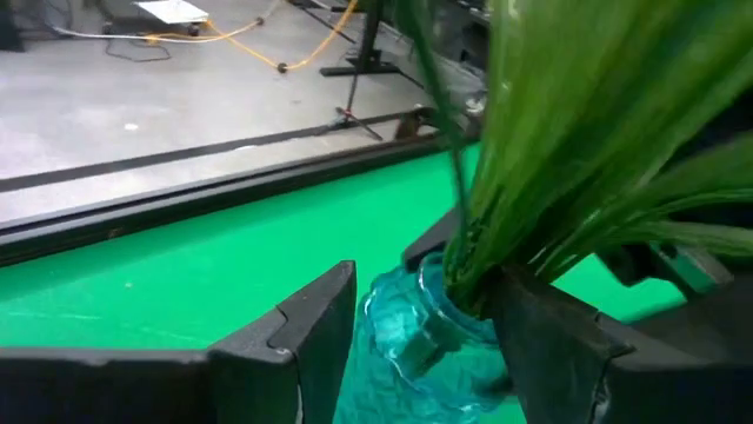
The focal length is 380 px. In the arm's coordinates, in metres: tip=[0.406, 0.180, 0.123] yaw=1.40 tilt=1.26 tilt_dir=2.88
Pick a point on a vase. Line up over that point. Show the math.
Vase: pixel (425, 370)
Spot straight below the gripper: (398, 316)
Gap right in the picture ≈ 0.012 m
Gap up in the picture ≈ -0.010 m
Picture right, in the arm's axes = (cos(yaw), sin(yaw)) = (cos(1.40), sin(1.40)) = (0.170, 0.985)
Picture up, in the arm's axes = (-sin(yaw), cos(yaw)) = (-0.985, 0.170)
Move = gap right · picture right + gap up · picture up = 0.012 · (0.170, 0.985) + (-0.010) · (-0.985, 0.170) = (0.012, 0.010) m
Goal = tip + move = (0.406, 0.180) + (0.012, 0.010) = (0.418, 0.190) m
Distance to move = √(0.012² + 0.010²) = 0.016 m
Already lined up (within 0.02 m)? 0.016 < 0.02, so yes
